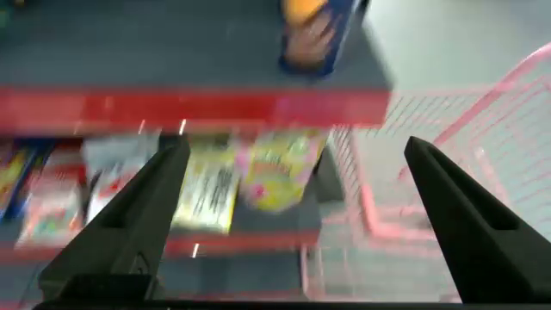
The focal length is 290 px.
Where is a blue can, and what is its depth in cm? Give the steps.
Position in the image: (318, 34)
Opposite edges: (283, 36), (343, 38)
Span in the image = √((343 - 283)² + (38 - 36)²) = 60 px
Physical span ≈ 5.5 cm
Depth = focal length × physical span / span in the image = 290 × 5.5 / 60 = 26.6 cm
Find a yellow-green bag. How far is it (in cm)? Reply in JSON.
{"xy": [275, 168], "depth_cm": 57.9}
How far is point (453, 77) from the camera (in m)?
1.920
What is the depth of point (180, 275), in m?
0.951
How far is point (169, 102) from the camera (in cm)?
29.1
